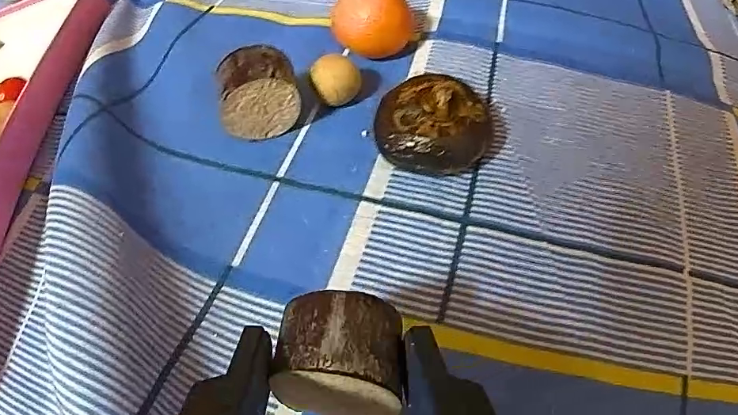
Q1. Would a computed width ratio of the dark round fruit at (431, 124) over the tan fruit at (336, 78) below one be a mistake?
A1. yes

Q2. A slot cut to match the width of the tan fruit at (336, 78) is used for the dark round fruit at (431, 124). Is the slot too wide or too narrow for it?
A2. too narrow

